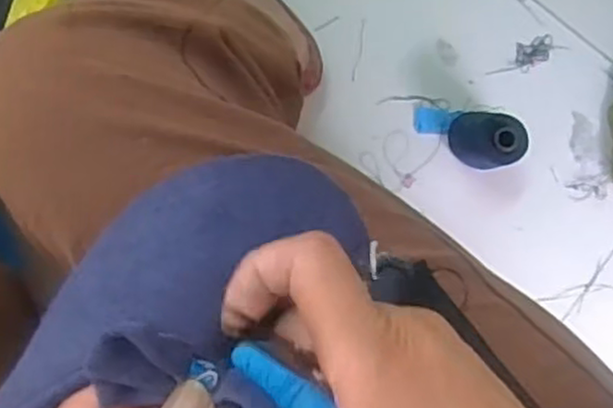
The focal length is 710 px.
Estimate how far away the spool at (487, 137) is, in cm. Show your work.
Opposite edges: (446, 140), (528, 140)
True size ≈ 8.6 cm
Apparent size = 528 - 446 = 82 px
Distance = focal length · true size / apparent size = 710 · 8.6 / 82 = 74.5 cm
